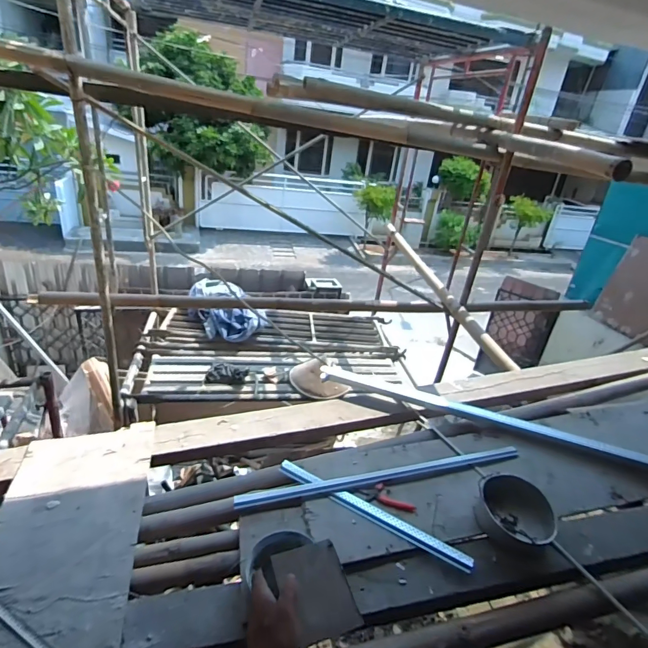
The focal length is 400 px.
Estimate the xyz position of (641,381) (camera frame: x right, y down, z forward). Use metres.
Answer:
(1.158, 0.211, 1.476)

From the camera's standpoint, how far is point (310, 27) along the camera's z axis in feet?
6.970

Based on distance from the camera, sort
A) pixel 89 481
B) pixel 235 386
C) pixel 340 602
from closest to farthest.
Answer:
pixel 340 602, pixel 89 481, pixel 235 386

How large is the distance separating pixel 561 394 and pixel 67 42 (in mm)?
2235

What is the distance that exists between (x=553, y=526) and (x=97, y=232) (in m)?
1.960

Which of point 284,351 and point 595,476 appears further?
point 284,351

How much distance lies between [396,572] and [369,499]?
0.183 meters

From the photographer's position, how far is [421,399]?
1.434 meters

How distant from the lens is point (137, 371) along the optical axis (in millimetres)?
2622

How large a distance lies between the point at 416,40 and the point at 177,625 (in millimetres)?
2668

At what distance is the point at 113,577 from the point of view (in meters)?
0.908

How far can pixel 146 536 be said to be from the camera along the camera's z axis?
1.003m

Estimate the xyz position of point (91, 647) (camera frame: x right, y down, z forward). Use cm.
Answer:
(-45.4, 63.1, 79.0)

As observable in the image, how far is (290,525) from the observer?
3.391 ft

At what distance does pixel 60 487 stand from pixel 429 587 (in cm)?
99.1

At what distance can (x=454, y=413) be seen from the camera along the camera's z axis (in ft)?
4.522

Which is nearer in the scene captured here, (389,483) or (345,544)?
(345,544)

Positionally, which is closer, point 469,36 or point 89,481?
point 89,481

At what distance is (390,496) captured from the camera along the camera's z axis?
44.32 inches

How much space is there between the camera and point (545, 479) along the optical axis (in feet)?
4.115

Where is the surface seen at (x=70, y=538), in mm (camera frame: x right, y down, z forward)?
(-615, 519, 982)

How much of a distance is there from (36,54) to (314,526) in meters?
1.747

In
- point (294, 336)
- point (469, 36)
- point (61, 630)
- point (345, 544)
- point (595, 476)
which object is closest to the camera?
point (61, 630)
